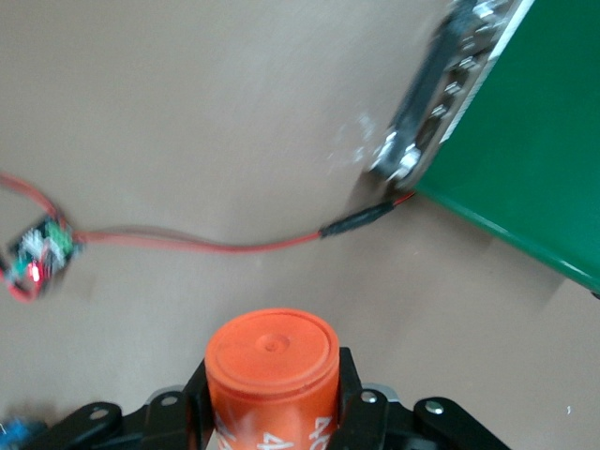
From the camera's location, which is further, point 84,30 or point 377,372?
point 377,372

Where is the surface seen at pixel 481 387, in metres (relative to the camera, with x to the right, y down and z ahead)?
(0.156, 0.139, 0.316)

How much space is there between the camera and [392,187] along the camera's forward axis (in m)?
0.276

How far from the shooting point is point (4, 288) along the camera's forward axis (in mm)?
293

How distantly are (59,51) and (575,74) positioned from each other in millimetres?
324

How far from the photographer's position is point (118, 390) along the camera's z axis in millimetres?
315

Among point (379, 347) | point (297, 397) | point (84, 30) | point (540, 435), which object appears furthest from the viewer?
point (540, 435)

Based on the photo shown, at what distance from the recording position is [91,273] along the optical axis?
29.0 cm

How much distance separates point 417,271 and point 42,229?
29.1 centimetres

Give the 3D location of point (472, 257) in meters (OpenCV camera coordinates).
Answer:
(0.136, 0.022, 0.288)

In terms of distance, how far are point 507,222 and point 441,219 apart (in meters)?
0.069

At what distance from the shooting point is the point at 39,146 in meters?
0.267

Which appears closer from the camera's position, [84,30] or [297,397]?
[297,397]

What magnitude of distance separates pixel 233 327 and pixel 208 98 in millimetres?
185

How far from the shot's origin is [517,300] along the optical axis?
0.297 metres

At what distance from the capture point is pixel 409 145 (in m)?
0.204

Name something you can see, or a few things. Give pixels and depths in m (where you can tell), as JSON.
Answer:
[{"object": "red wire", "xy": [206, 244]}, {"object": "small circuit board", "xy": [37, 253], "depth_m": 0.274}, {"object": "orange cylinder", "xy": [272, 375], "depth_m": 0.111}]

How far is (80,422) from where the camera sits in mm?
103
